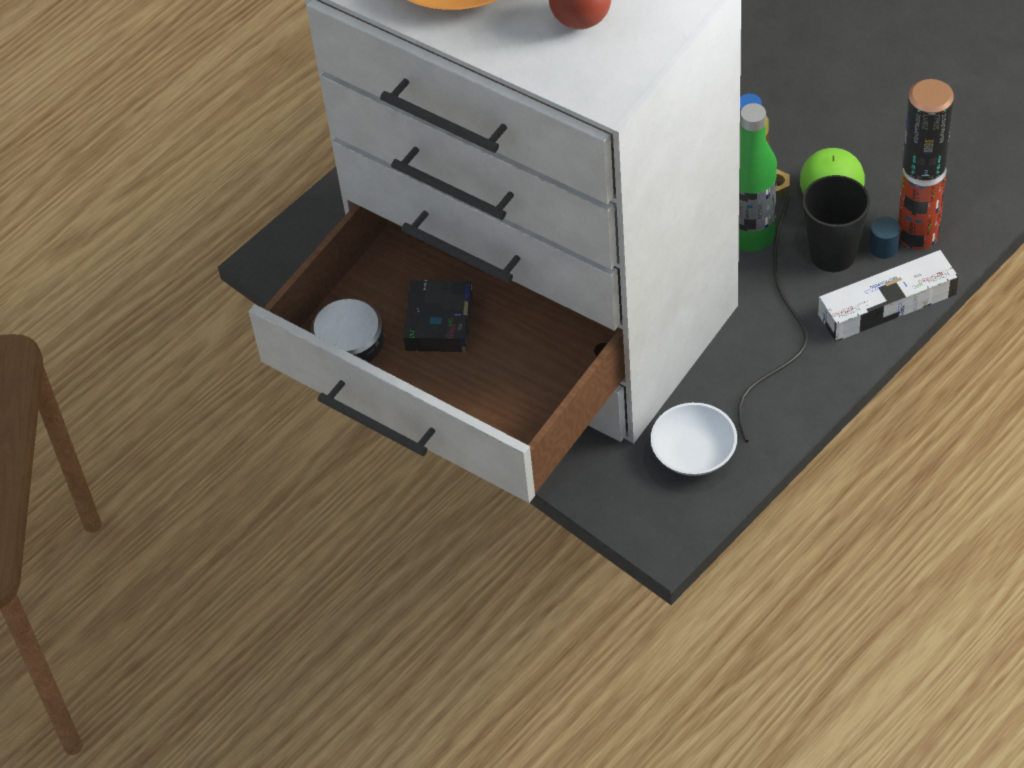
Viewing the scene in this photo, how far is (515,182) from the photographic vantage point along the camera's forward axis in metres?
2.757

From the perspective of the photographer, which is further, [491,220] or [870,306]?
[870,306]

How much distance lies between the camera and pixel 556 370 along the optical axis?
117.12 inches

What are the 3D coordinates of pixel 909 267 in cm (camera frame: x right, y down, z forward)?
(49.4, -14.5, 313.5)

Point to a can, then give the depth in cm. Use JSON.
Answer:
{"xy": [351, 327], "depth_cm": 298.8}

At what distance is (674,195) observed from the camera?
2808mm

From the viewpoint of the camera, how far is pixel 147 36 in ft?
14.674

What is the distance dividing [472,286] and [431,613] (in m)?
0.831

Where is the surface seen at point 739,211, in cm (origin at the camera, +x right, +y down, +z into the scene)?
(28.5, -21.6, 315.8)

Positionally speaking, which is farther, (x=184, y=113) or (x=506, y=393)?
(x=184, y=113)

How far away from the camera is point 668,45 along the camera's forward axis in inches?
104.68

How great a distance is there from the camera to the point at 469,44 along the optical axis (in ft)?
8.788

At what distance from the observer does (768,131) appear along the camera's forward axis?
3.235 meters

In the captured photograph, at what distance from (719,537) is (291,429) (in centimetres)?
115.5

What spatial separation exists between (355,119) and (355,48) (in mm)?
128

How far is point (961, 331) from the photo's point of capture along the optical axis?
3.981 m

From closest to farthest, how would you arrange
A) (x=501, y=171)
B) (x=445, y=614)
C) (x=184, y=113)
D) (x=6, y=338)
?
(x=501, y=171) < (x=6, y=338) < (x=445, y=614) < (x=184, y=113)

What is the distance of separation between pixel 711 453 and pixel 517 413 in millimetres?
256
